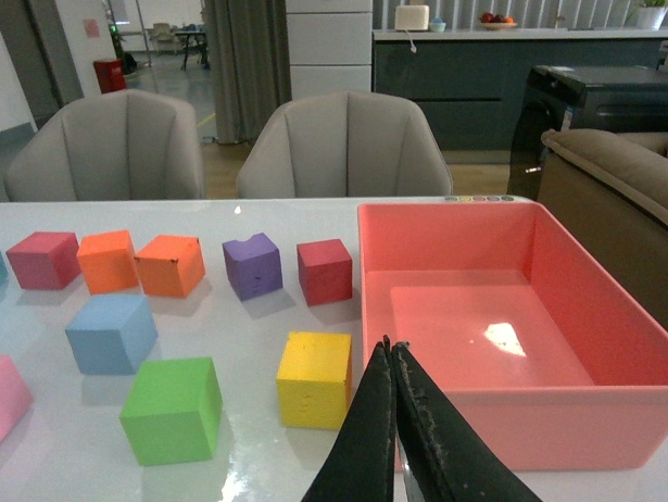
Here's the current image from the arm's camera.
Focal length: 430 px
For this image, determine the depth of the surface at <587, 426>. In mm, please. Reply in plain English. The distance from the camera to the surface at <587, 426> is 313 mm.
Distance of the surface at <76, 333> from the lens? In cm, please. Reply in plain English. In camera coordinates, the surface at <76, 333> has a depth of 42.8 cm.
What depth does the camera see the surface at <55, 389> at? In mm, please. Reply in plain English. Seen from the camera, the surface at <55, 389> lies at a depth of 442 mm.
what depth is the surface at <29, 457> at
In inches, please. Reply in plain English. From the viewpoint of this photo, the surface at <29, 457> is 14.8 in away.
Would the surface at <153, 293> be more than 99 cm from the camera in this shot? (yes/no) No.
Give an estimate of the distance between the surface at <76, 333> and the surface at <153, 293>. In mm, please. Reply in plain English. The distance separating the surface at <76, 333> and the surface at <153, 293> is roughly 153 mm.
